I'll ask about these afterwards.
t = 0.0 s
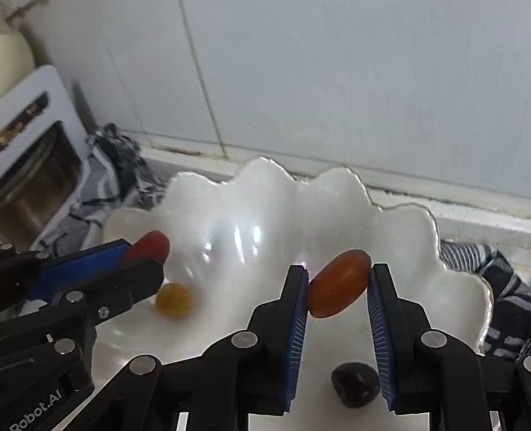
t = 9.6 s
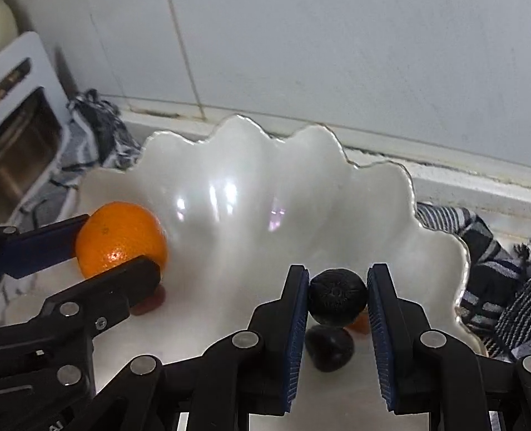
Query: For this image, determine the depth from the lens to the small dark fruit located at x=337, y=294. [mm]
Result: ~113 mm
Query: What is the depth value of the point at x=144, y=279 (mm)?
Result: ~132 mm
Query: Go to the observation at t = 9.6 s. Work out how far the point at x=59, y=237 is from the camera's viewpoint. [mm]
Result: ~140 mm
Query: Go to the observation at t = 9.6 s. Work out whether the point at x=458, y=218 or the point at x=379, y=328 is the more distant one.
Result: the point at x=458, y=218
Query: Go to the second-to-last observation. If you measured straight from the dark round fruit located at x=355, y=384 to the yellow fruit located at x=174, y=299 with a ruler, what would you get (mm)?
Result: ~138 mm
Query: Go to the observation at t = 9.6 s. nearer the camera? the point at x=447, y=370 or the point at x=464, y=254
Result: the point at x=447, y=370
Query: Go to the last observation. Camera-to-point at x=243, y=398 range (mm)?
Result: ~72 mm
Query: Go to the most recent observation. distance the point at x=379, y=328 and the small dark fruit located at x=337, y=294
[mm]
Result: ~27 mm
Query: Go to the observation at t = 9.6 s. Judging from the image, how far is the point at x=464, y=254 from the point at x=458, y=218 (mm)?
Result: ~77 mm
